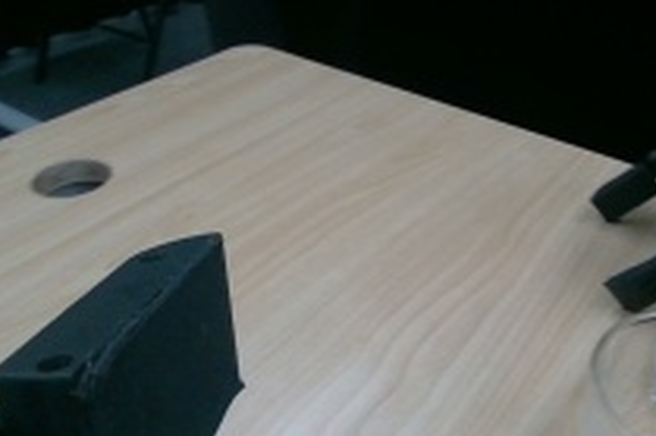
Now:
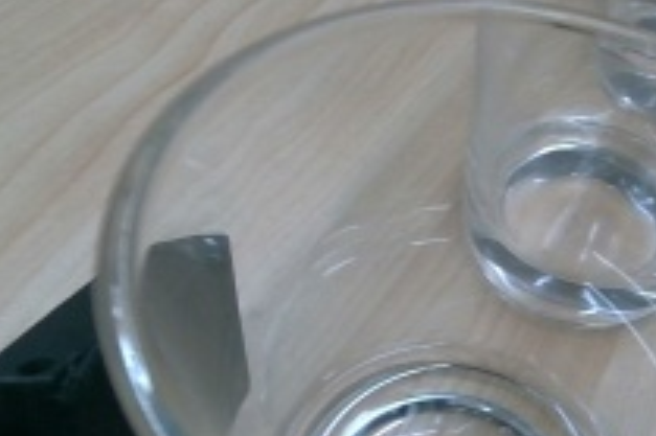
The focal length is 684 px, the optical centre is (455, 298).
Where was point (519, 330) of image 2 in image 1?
out of view
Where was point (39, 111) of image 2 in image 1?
[309, 418]
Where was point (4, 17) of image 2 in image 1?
[282, 345]
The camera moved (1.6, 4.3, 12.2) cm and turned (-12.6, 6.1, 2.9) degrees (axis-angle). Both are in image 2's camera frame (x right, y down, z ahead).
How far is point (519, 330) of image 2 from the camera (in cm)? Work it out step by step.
In image 1: out of view, so can't triangulate
Depth by eye ≈ 14.6 cm
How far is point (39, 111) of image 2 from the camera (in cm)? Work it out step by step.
In image 1: (309, 418)
Lens distortion: small
Corrected for the turn = (309, 418) rotated by (12.6, -6.1, -2.9) degrees = (236, 277)
Disparity in x = 236 - 39 = 197 px
Pixels from centre = 236 - 455 = -219 px
Depth = (focal length × move right - pixels from centre × move ahead) / disparity = (684 × 1.6 - (-219) × 12.2) / 197 = (1094.4 - (-2671.8)) / 197 = 3766.2 / 197 = 19.1 cm
